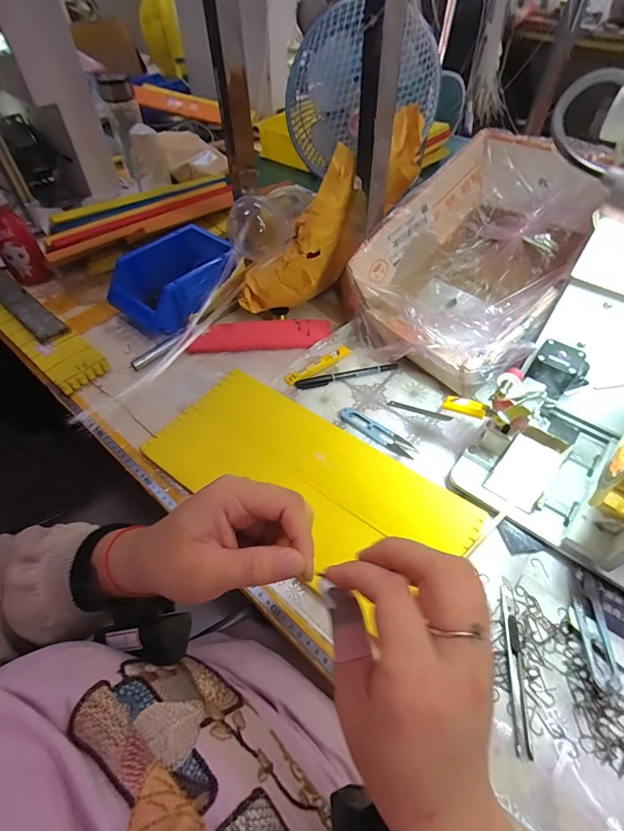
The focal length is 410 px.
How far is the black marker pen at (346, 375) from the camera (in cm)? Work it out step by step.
Edges: (295, 387), (397, 363)
Real span across the line of sight: about 14.0 cm
Apparent span = sqrt((397 - 295)^2 + (387 - 363)^2) = 105 px
Depth = focal length * real span / apparent span = 410 * 14.0 / 105 = 54.7 cm
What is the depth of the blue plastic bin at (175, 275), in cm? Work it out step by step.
Edges: (198, 226), (132, 326)
Real span across the line of sight: about 19.0 cm
Apparent span = sqrt((198 - 132)^2 + (326 - 226)^2) = 120 px
Depth = focal length * real span / apparent span = 410 * 19.0 / 120 = 64.9 cm
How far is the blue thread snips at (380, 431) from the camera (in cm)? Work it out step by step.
Edges: (338, 412), (413, 456)
Real span across the line of sight: about 10.4 cm
Apparent span = sqrt((413 - 338)^2 + (456 - 412)^2) = 87 px
Depth = focal length * real span / apparent span = 410 * 10.4 / 87 = 49.0 cm
